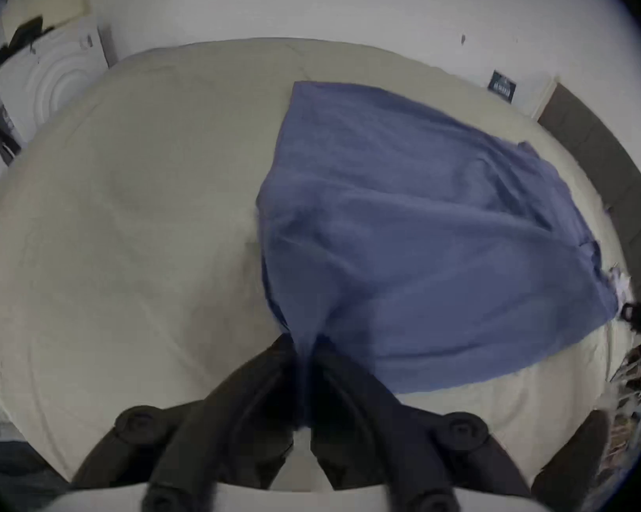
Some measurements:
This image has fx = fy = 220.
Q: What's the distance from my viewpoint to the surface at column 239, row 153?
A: ~170 millimeters
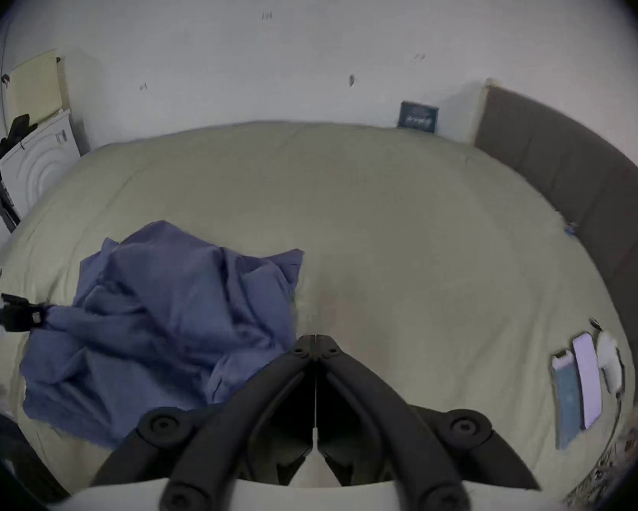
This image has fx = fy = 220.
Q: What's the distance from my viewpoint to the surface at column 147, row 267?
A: ~191 millimeters
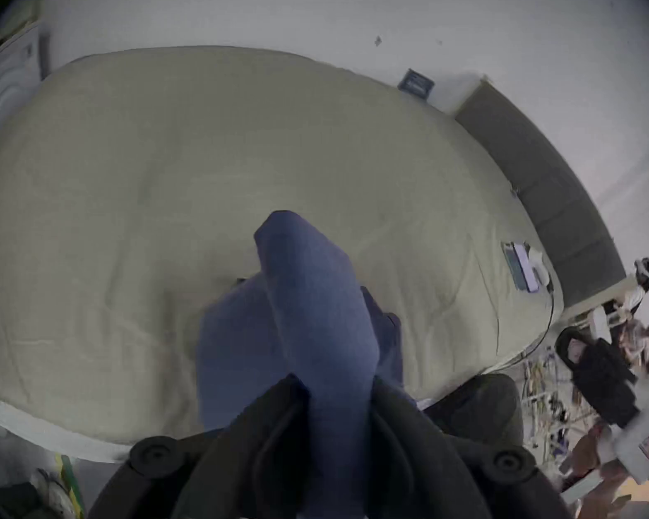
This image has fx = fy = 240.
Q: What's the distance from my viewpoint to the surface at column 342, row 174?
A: ~394 millimeters
